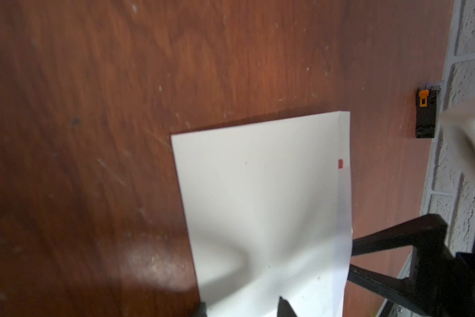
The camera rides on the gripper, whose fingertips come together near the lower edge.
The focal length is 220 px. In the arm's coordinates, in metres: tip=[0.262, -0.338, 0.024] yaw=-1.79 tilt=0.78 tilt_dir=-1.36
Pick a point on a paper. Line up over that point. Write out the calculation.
Paper: pixel (264, 184)
Where the gripper would land: (223, 298)
Gap right in the image ≈ 0.026 m
Gap up in the image ≈ 0.050 m
Image right, in the arm's axes = (cos(yaw), sin(yaw)) = (cos(-1.79), sin(-1.79)) = (-0.217, -0.976)
Image up, in the arm's axes = (-sin(yaw), cos(yaw)) = (0.976, -0.217)
Move = gap right × image right + gap up × image up = 0.026 × (-0.217, -0.976) + 0.050 × (0.976, -0.217) = (0.043, -0.036) m
New position = tip + move = (0.262, -0.338) + (0.043, -0.036) = (0.305, -0.374) m
Distance to move = √(0.043² + (-0.036)²) = 0.056 m
Already lined up (within 0.02 m)? 0.056 ≥ 0.02, so no
